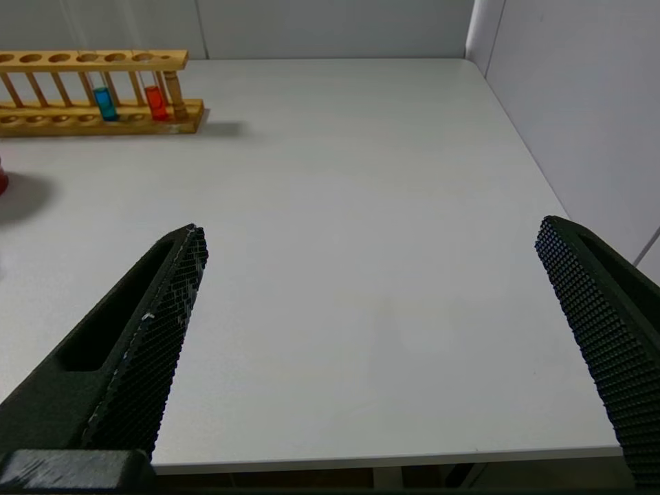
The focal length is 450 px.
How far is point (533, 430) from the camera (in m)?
0.280
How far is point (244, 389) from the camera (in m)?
0.299
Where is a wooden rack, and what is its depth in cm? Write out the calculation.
Pixel: (60, 115)
Endpoints: (49, 51), (49, 136)
Size in pixels = 136 - 51 = 85 px
Actual size ~ 9.5 cm
Depth = focal length * actual size / size in pixels = 450 * 9.5 / 85 = 50.3 cm
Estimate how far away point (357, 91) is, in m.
0.621
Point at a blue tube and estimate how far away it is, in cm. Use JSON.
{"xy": [103, 97], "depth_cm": 50.9}
